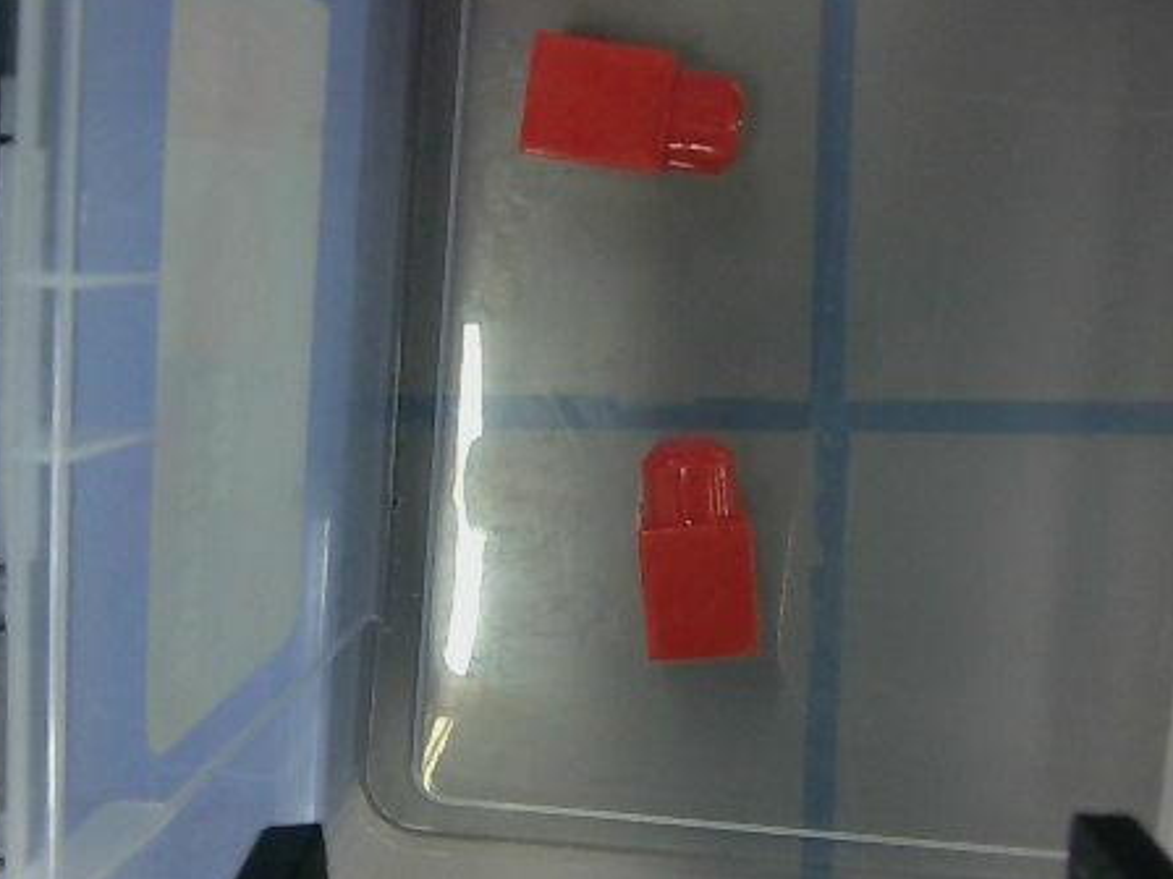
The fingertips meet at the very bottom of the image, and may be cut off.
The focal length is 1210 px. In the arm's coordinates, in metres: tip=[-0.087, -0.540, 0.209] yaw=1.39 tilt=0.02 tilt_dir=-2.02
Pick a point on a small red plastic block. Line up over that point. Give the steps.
Small red plastic block: pixel (697, 529)
Going straight down, the gripper lands at: (657, 554)
Gap right in the image: about 0.011 m
Gap up in the image: about 0.006 m
Image right, in the arm's axes = (cos(yaw), sin(yaw)) = (cos(1.39), sin(1.39)) = (0.180, 0.984)
Image up, in the arm's axes = (-sin(yaw), cos(yaw)) = (-0.984, 0.180)
Move = gap right * image right + gap up * image up = 0.011 * (0.180, 0.984) + 0.006 * (-0.984, 0.180) = (-0.004, 0.012) m
New position = tip + move = (-0.087, -0.540) + (-0.004, 0.012) = (-0.091, -0.528) m
Distance to move = sqrt((-0.004)^2 + 0.012^2) = 0.013 m
Lined up before moving (within 0.02 m)? 0.013 < 0.02, so yes
